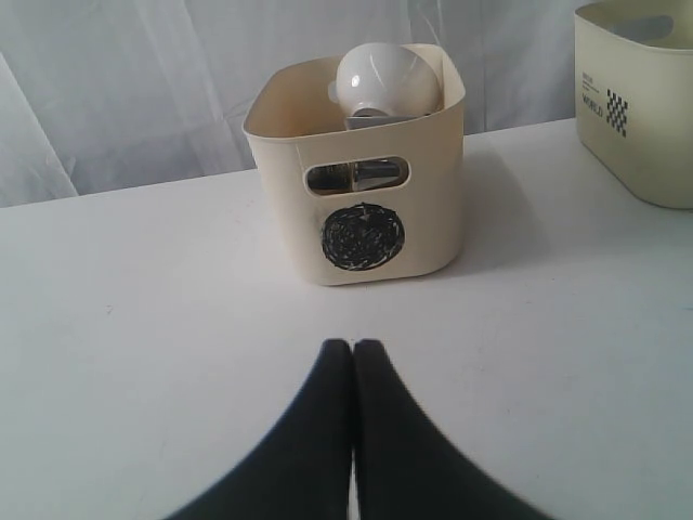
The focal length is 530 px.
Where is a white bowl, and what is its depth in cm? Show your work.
Location: (383, 78)
Endpoints: (336, 80), (436, 80)
Span in pixels = 436 - 336 = 100 px
Physical span ≈ 10.2 cm
Distance = focal length · physical span / span in pixels = 530 · 10.2 / 100 = 54.1 cm
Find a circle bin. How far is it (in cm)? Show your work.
Location: (391, 232)
Endpoints: (264, 182), (462, 153)
Span in pixels = √((462 - 264)² + (182 - 153)²) = 200 px
Physical span ≈ 15.4 cm
Distance = focal length · physical span / span in pixels = 530 · 15.4 / 200 = 40.8 cm
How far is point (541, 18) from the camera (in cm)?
69.5
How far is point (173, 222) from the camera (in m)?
0.63
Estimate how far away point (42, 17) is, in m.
0.71
